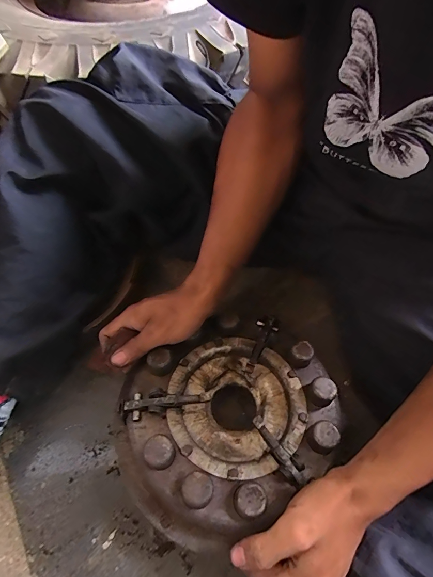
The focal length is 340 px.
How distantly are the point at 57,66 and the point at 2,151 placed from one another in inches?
6.42

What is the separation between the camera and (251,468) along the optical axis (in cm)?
32.8

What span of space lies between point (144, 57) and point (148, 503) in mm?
501

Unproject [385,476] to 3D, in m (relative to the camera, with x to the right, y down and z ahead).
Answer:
(0.137, 0.152, 0.273)

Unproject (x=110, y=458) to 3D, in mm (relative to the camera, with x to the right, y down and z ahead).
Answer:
(-130, 209, 417)

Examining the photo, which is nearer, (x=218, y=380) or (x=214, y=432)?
(x=214, y=432)

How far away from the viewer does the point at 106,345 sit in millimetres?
386

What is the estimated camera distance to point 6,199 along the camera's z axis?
0.393 m

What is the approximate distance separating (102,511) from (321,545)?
258 millimetres

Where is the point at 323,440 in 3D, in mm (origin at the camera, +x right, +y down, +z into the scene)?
(105, 150, 334)

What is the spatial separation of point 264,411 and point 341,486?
118mm

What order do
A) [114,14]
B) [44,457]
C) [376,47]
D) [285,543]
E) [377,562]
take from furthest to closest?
[114,14] > [44,457] > [377,562] > [285,543] > [376,47]

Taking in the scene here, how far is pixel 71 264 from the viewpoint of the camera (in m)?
0.434

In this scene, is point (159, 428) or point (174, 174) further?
point (174, 174)

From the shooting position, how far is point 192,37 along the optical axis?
1.567 ft

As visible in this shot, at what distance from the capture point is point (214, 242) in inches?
14.91

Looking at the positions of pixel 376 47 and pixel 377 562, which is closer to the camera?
pixel 376 47

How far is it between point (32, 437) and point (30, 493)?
2.51 inches

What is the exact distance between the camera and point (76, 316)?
1.407ft

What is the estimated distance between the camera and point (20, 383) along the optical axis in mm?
408

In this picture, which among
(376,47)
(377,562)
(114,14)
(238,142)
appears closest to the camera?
(376,47)

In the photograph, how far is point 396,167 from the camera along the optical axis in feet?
0.898

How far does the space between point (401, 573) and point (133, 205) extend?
454mm
